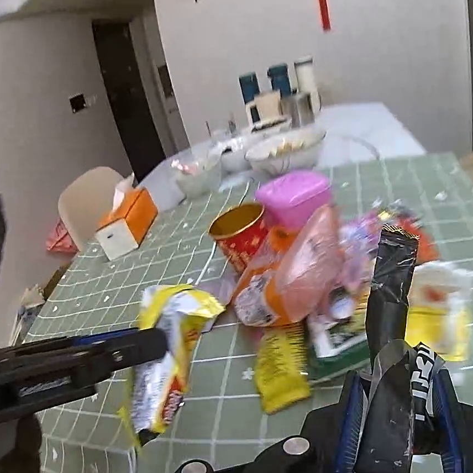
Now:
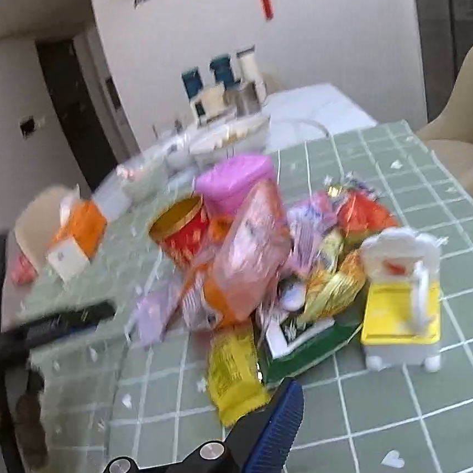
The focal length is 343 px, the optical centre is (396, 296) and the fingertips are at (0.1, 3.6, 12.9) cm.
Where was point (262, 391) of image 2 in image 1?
[304, 385]
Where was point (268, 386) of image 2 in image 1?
[312, 382]
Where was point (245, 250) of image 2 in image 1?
[306, 264]
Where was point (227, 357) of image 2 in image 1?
[276, 352]
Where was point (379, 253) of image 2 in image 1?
[420, 281]
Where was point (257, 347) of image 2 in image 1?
[305, 347]
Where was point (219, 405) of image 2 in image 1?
[264, 393]
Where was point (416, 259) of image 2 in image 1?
[451, 289]
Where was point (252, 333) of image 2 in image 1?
[301, 334]
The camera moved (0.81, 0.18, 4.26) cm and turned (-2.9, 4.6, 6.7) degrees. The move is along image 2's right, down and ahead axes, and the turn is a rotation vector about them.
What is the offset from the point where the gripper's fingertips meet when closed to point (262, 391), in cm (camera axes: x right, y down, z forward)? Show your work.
In image 1: (304, 385)
Lens distortion: too large to triangulate
Estimated depth ≈ 23.4 cm
Right of the camera ≈ -10.0 cm
Down from the camera ≈ 7.1 cm
From the fingertips = (right, down, depth) − fingertips = (-10.0, 7.1, 23.4) − (0.1, 3.6, 12.9) = (-10.1, 3.5, 10.5) cm
Would closing now pinch that exact spot? no
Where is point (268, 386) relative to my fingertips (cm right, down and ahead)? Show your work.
In image 1: (312, 382)
Lens distortion: too large to triangulate
Estimated depth ≈ 23.0 cm
Right of the camera ≈ -9.3 cm
Down from the camera ≈ 6.5 cm
From the fingertips = (right, down, depth) − fingertips = (-9.3, 6.5, 23.0) − (0.1, 3.6, 12.9) = (-9.4, 2.9, 10.1) cm
Would closing now pinch that exact spot? no
